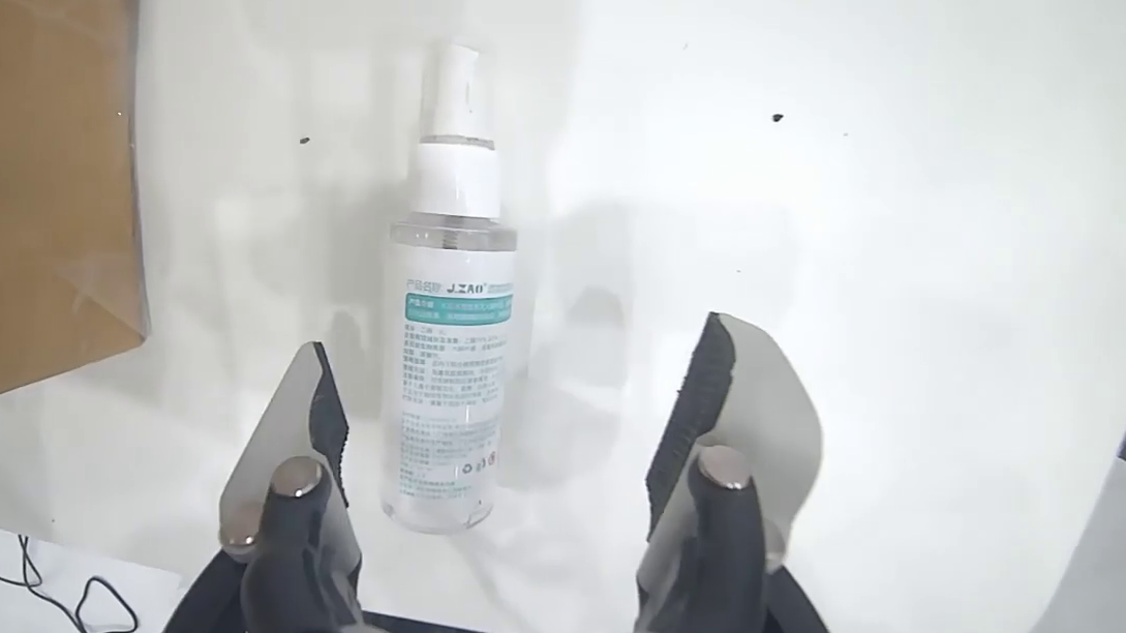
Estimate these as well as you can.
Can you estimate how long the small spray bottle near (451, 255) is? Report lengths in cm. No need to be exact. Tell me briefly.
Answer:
Roughly 15 centimeters.
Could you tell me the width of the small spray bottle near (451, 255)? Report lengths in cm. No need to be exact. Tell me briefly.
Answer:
Just about 4 centimeters.
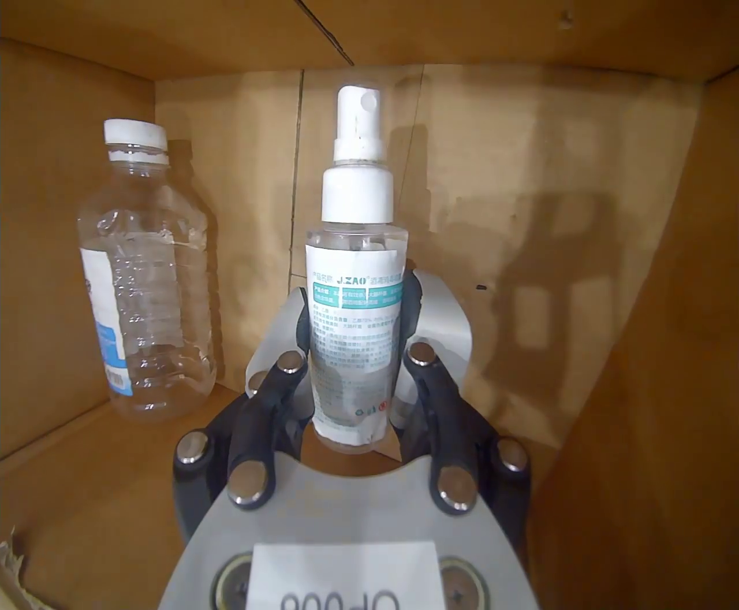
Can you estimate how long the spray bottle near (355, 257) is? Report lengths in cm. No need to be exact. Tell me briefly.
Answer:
Roughly 13 centimeters.
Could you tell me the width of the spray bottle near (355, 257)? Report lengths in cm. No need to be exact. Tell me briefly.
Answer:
Just about 3 centimeters.
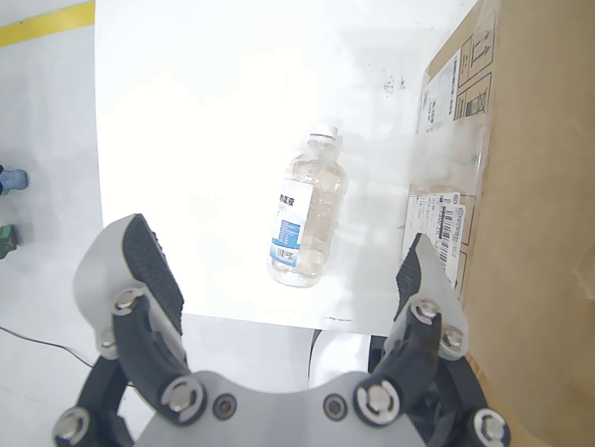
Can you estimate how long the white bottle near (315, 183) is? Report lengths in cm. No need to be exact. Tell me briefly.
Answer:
Roughly 19 centimeters.
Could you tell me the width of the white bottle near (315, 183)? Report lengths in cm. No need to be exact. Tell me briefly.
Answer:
Just about 7 centimeters.
